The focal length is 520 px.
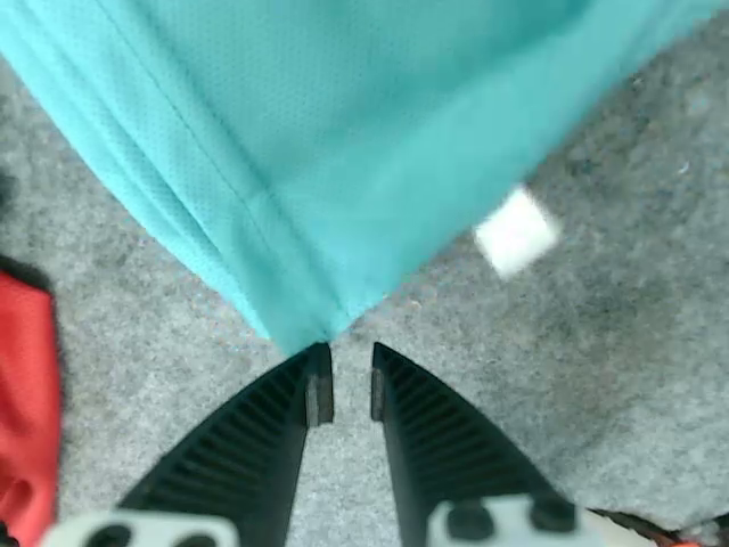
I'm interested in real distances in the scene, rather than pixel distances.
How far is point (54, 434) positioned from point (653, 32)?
171mm

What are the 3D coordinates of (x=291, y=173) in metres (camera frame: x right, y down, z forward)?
(-0.015, -0.023, 0.126)

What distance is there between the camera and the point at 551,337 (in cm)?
15.5

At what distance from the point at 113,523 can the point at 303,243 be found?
0.077 metres

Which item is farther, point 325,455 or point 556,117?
point 325,455

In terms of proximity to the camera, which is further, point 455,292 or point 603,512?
point 603,512

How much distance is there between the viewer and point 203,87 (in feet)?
0.374

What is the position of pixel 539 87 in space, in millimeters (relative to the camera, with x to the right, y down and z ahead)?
(41, -41, 116)

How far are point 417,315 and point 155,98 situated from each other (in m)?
0.085

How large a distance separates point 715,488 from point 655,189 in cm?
13.8

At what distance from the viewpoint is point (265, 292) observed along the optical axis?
0.135 metres

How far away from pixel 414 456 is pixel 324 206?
64 millimetres

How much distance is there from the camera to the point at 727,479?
0.195 metres

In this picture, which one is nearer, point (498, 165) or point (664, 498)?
point (498, 165)

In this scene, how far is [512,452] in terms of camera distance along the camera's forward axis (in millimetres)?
88

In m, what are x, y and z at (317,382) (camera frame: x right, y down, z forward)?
(-0.008, 0.025, 0.117)

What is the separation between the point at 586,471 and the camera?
183 mm

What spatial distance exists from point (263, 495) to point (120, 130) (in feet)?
0.264

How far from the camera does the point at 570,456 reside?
17.9 centimetres

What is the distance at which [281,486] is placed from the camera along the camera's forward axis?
93mm

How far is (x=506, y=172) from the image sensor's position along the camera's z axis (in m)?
0.124
